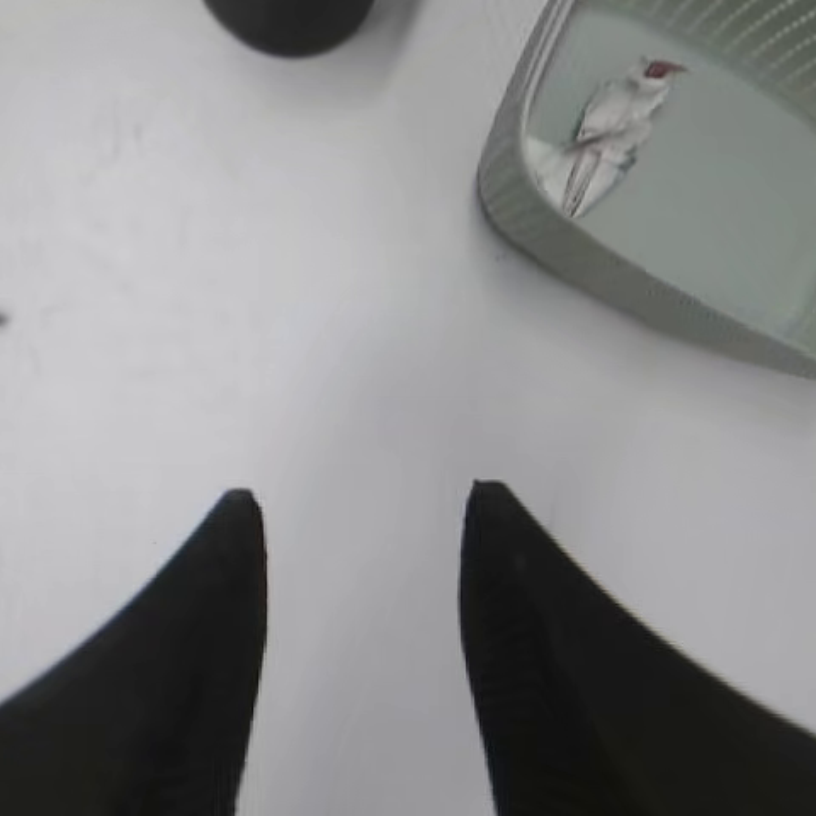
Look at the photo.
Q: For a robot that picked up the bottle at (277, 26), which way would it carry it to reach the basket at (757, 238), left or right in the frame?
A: right
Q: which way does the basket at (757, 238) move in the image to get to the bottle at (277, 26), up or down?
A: up
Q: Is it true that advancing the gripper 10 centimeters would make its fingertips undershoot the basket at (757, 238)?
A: Yes.
